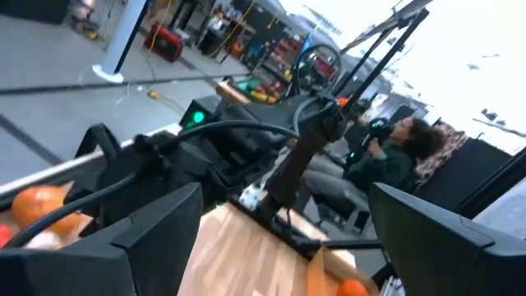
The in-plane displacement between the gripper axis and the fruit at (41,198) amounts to 13.1 in to the left and 5.5 in down.
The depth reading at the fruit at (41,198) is 14.9 in.
